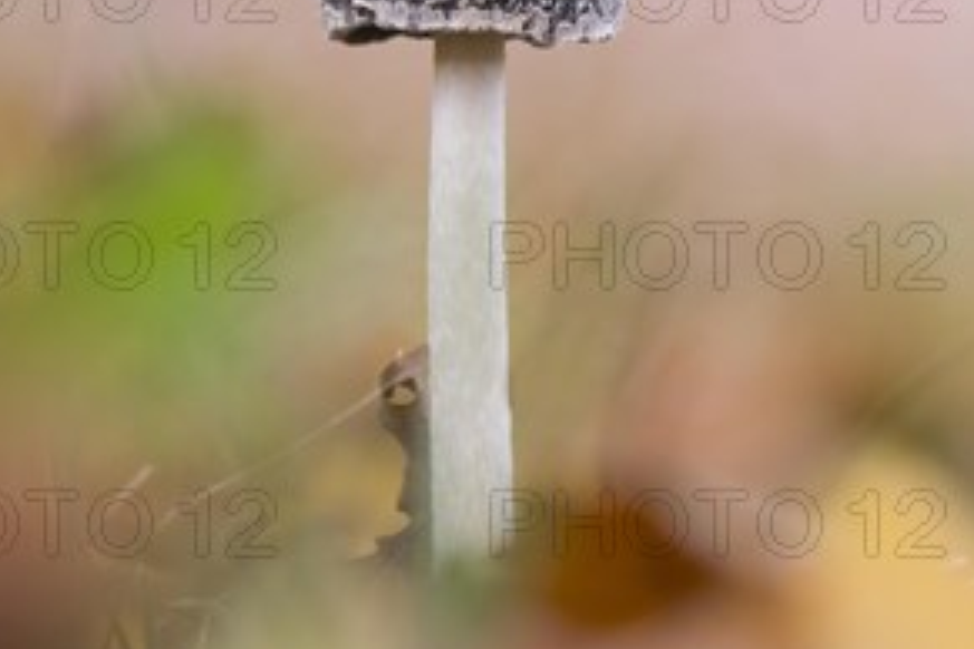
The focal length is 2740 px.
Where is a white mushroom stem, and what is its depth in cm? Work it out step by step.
Position in the image: (466, 299)
Edges: (466, 38), (466, 553)
Span in the image = 553 - 38 = 515 px
Real span ≈ 8.0 cm
Depth = focal length · real span / span in the image = 2740 · 8.0 / 515 = 42.6 cm
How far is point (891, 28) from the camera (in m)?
0.437
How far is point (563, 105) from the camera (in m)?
0.435
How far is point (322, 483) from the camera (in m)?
0.423
